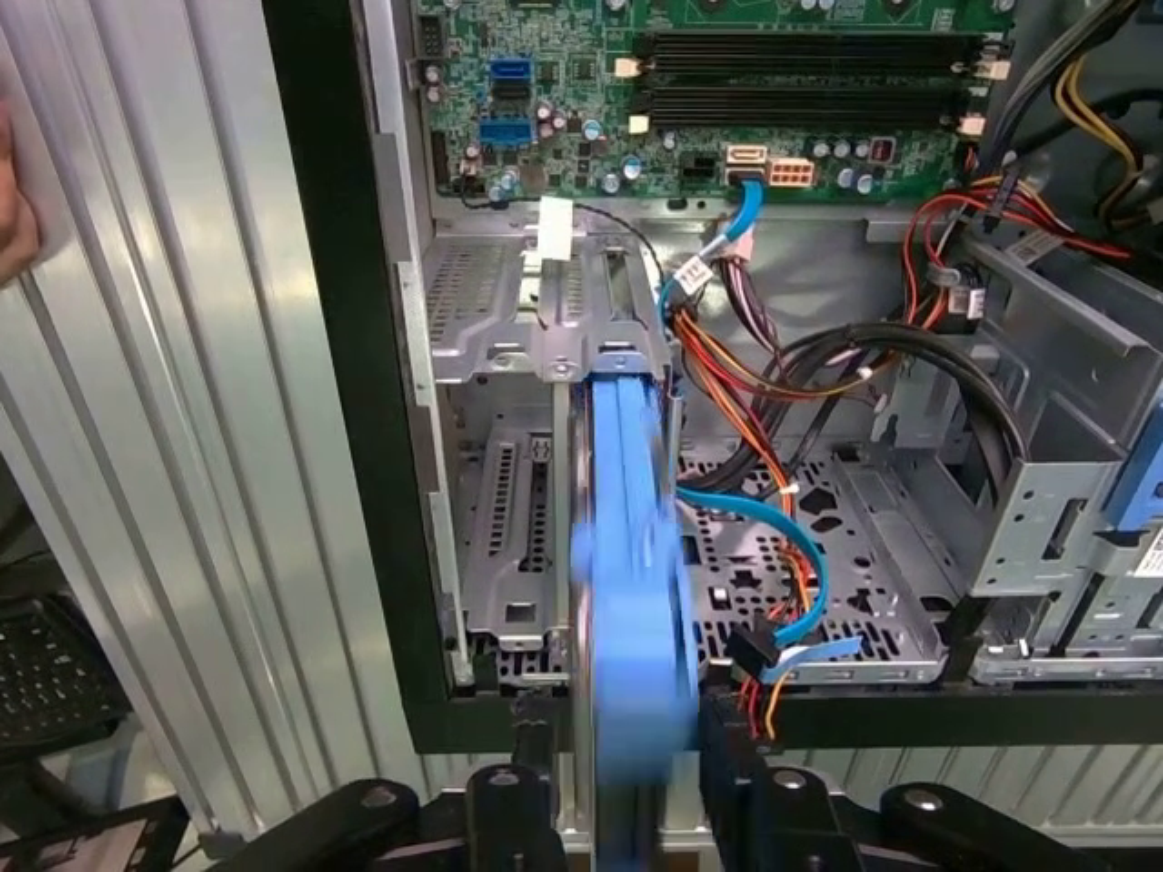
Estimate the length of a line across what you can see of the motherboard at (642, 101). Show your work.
Physical span ≈ 23.6 cm
Edges: (424, 101), (984, 101)
Apparent span = 984 − 424 = 560 px
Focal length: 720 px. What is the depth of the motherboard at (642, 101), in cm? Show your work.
Distance from the camera = focal length × physical span / apparent span = 720 × 23.6 / 560 = 30.3 cm
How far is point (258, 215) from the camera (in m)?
0.354
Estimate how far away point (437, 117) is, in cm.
31.1
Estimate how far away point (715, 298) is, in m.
0.373
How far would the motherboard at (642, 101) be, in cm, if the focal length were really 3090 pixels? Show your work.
Distance from the camera = focal length × physical span / apparent span = 3090 × 23.6 / 560 = 130.2 cm
